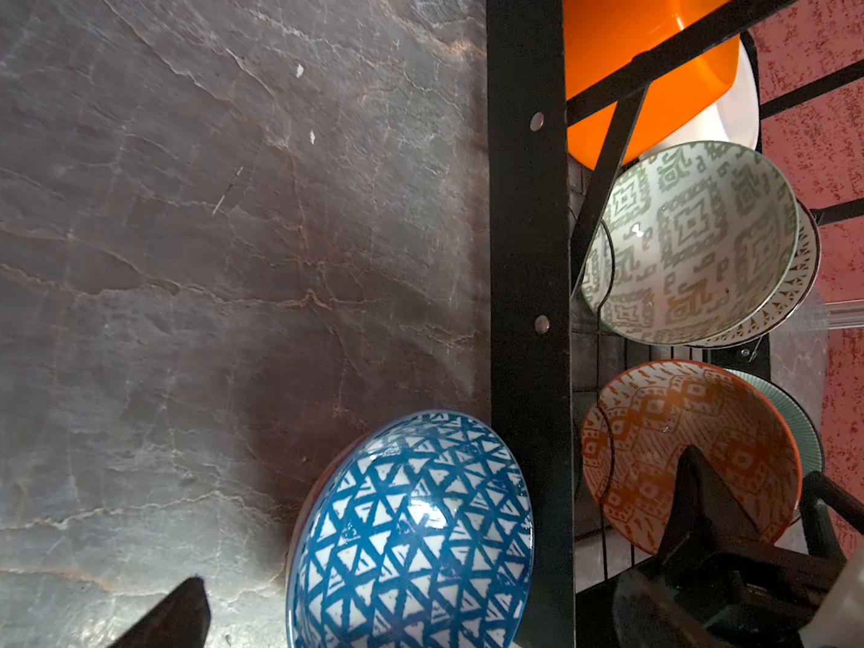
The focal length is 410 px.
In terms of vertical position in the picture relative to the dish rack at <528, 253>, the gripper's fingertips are further down.
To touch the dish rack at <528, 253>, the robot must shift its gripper 0.062 m to the right, 0.040 m up and 0.149 m forward.
